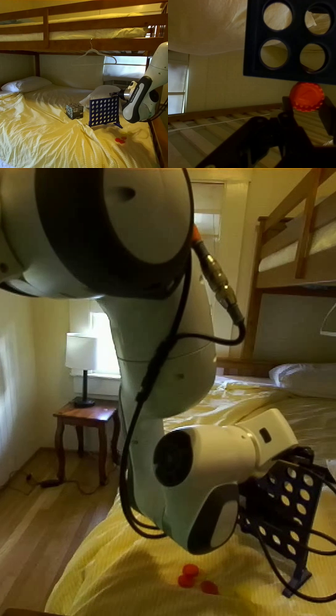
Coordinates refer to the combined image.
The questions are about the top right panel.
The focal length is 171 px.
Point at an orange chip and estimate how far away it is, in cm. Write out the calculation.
Location: (307, 95)
Edge pixels: (289, 97), (324, 97)
Apparent span = 324 − 289 = 35 px
Real span ≈ 3.3 cm
Distance from the camera = focal length × real span / apparent span = 171 × 3.3 / 35 = 16.1 cm
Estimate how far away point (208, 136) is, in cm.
97.6
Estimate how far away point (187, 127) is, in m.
1.06
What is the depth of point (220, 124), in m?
1.18
